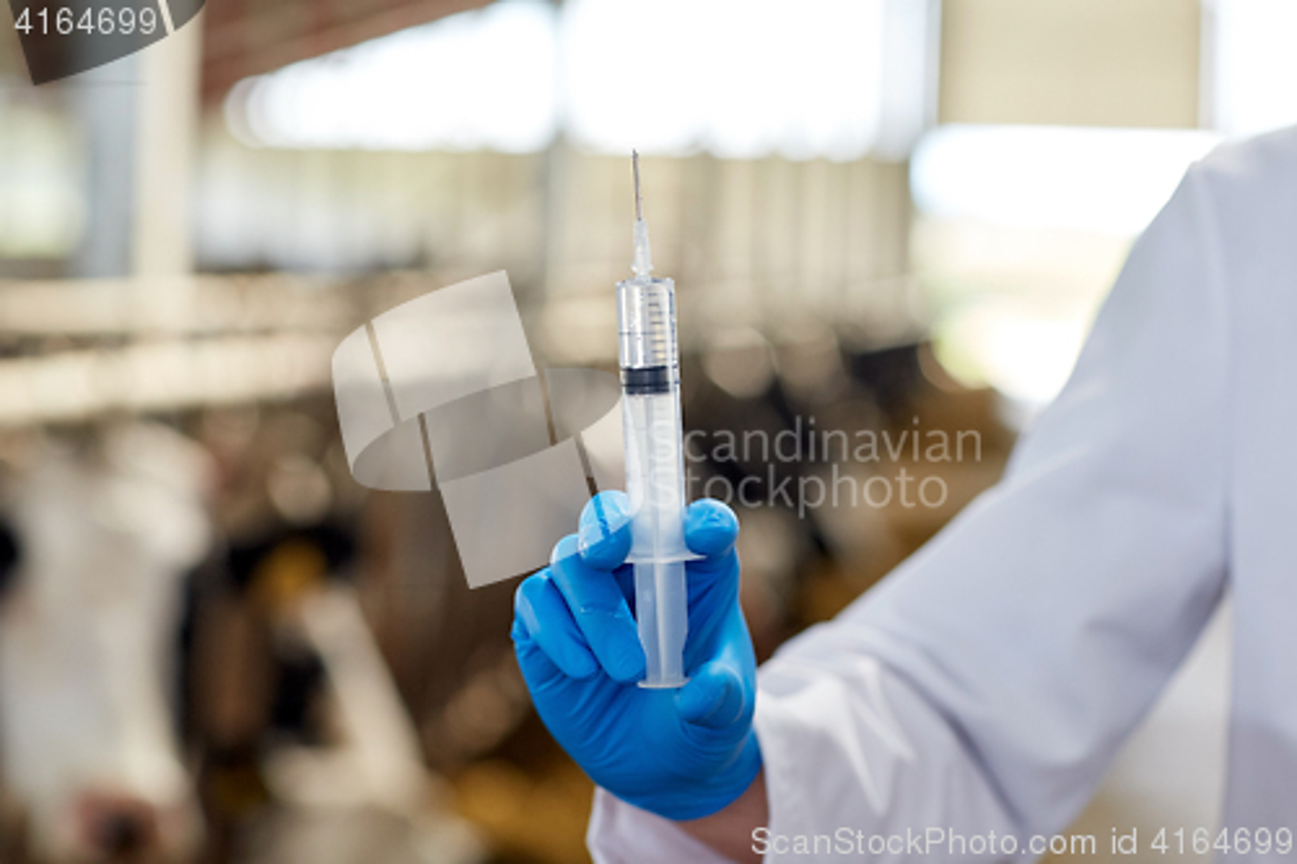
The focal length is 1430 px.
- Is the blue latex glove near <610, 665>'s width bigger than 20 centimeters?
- No.
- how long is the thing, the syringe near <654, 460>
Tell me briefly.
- About 18.5 centimeters, I think.
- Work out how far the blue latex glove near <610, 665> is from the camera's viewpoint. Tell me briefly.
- It's about 49.3 centimeters away.
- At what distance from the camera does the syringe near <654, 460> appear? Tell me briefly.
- The syringe near <654, 460> sits about 50.1 centimeters away.
